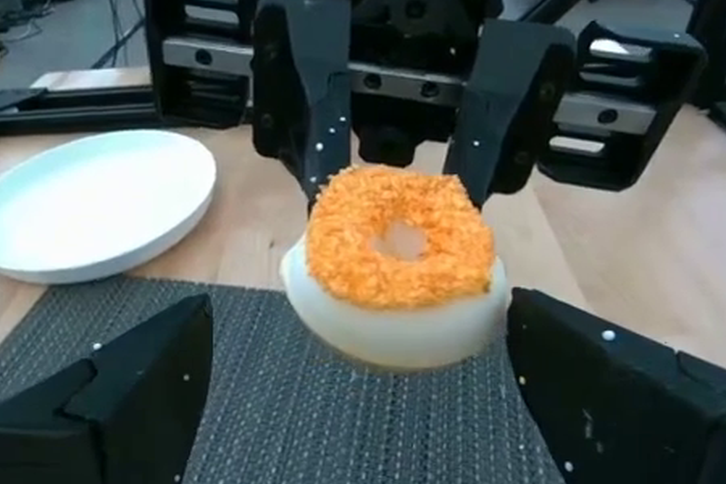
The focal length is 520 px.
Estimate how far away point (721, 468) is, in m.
0.057
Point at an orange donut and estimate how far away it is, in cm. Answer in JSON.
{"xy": [373, 197], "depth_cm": 11.7}
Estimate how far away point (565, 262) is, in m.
0.344
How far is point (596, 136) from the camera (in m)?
0.191
